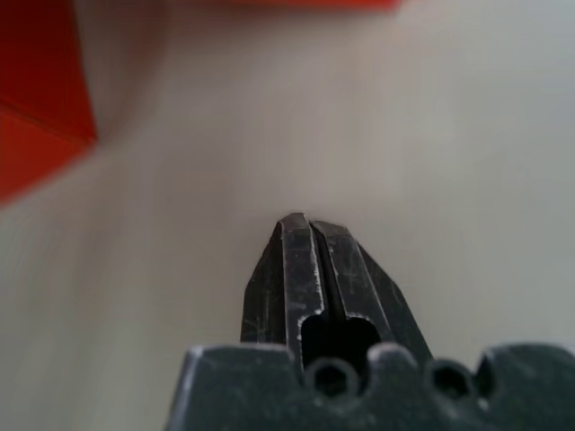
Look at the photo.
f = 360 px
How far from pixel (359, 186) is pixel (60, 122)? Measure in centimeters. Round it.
I'd say 10 centimeters.
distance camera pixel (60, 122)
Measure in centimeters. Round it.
11 centimeters, roughly.
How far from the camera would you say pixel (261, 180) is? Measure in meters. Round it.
It's roughly 0.11 meters from the lens.
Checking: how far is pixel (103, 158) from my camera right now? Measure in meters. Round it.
I'd say 0.13 meters.
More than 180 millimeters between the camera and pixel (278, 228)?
Nope
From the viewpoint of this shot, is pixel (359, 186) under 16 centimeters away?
Yep
